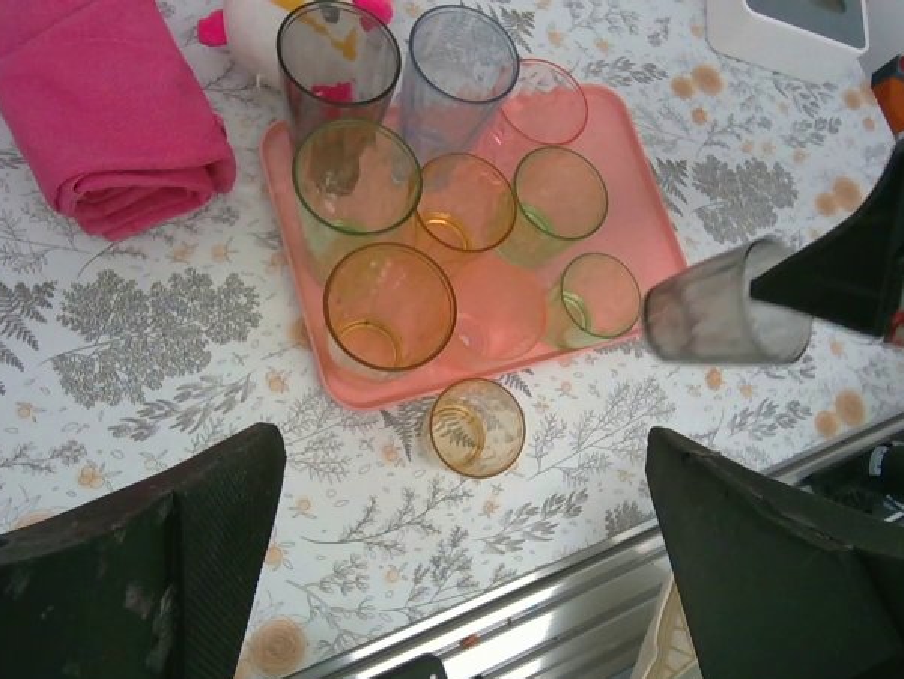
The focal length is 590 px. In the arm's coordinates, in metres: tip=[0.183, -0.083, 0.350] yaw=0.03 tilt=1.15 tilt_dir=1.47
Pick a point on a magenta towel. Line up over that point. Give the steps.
Magenta towel: at (121, 136)
Where the gripper would land: (349, 492)
Offset right in the image ~ -0.178 m
Offset up in the image ~ 0.237 m
Image right, in the arm's axes = (cos(yaw), sin(yaw)) = (cos(0.03), sin(0.03)) = (1.000, 0.030)
Image up, in the arm's axes = (-sin(yaw), cos(yaw)) = (-0.030, 1.000)
Move = offset right * image right + offset up * image up = -0.178 * (1.000, 0.030) + 0.237 * (-0.030, 1.000) = (-0.185, 0.232) m
Goal = tip + move = (0.183, -0.083) + (-0.185, 0.232) = (-0.002, 0.149) m
Length of the move = sqrt((-0.185)**2 + 0.232**2) = 0.297 m
Lined up before moving (within 0.02 m)? 0.297 >= 0.02, so no
